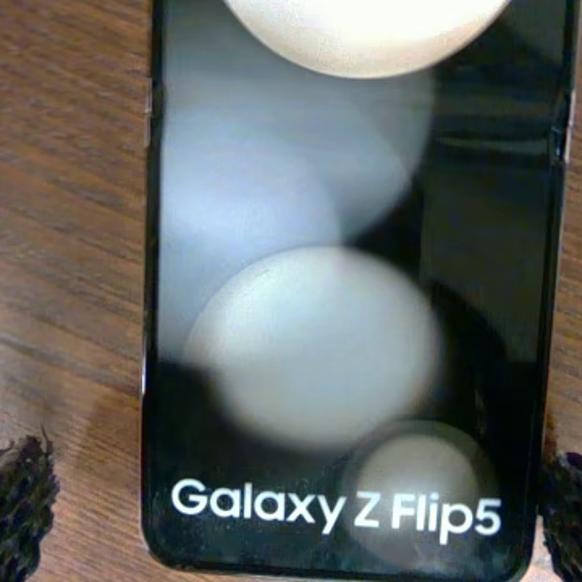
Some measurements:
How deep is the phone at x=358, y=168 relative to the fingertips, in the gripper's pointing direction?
~1.7 cm

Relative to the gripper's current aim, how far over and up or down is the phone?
right 0.9 cm, up 5.2 cm

